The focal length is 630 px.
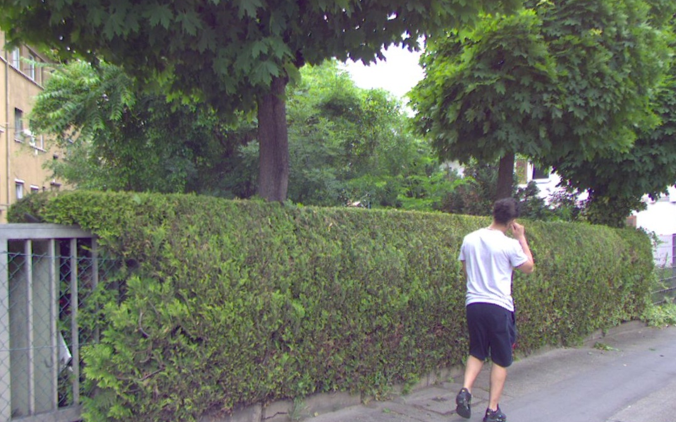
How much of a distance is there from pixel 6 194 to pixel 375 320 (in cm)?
2297

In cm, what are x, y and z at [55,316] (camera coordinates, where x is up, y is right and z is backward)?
(-57, -159, -332)

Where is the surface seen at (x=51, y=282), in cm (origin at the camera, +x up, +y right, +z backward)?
(-39, -161, -332)

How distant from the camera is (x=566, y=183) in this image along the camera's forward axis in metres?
13.0

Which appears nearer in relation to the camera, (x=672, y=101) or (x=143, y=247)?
(x=143, y=247)

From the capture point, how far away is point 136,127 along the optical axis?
1248 centimetres

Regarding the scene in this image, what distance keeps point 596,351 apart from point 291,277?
5.31 meters

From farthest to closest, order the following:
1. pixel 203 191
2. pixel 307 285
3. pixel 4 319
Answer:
1. pixel 307 285
2. pixel 203 191
3. pixel 4 319

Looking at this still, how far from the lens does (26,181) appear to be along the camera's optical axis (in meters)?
26.1

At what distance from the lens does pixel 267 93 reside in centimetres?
480

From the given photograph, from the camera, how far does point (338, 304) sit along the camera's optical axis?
4854mm

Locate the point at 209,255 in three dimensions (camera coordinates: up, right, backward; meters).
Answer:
(-0.27, -0.80, -3.85)

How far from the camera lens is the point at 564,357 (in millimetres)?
7989

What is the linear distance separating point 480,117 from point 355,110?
212 inches

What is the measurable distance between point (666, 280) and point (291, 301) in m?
12.5

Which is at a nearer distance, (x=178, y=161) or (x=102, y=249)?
(x=102, y=249)

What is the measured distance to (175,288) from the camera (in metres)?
3.71

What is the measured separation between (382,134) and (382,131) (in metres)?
0.30

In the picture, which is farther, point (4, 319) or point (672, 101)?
point (672, 101)

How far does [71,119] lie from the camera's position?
1235cm

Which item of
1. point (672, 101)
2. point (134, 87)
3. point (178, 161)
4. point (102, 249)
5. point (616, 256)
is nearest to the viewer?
point (102, 249)

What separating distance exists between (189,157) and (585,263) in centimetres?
840

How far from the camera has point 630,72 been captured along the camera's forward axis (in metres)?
7.64
